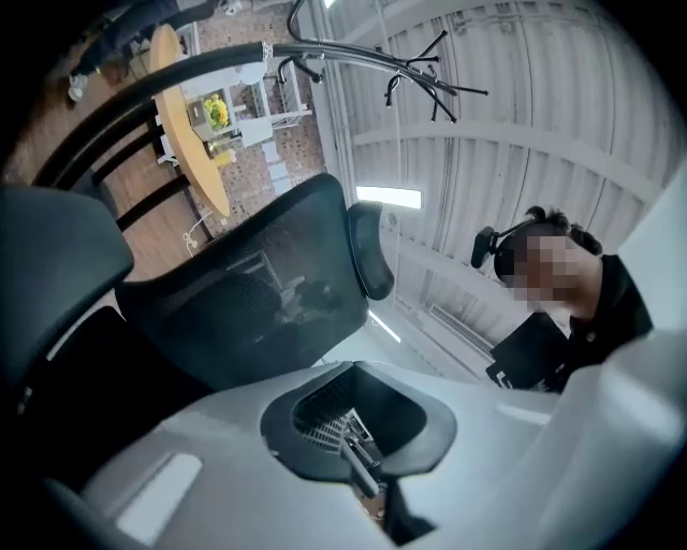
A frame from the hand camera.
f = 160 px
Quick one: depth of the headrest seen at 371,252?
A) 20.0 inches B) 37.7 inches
A
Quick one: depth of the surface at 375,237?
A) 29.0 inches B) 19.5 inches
B
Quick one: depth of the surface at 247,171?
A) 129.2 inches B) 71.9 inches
B
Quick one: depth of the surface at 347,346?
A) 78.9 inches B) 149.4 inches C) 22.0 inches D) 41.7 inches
B
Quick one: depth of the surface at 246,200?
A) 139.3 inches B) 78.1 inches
B
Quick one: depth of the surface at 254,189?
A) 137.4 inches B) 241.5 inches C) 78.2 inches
C
